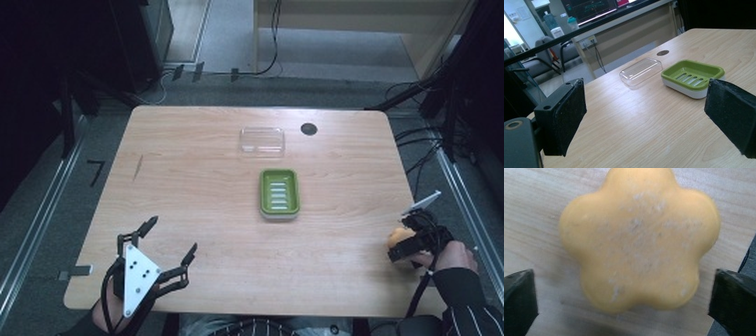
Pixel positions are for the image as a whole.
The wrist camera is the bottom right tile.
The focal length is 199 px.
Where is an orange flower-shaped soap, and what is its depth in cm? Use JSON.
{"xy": [640, 238], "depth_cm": 6.6}
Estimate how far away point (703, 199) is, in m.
0.067
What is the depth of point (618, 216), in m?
0.065
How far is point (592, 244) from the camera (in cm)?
6.8
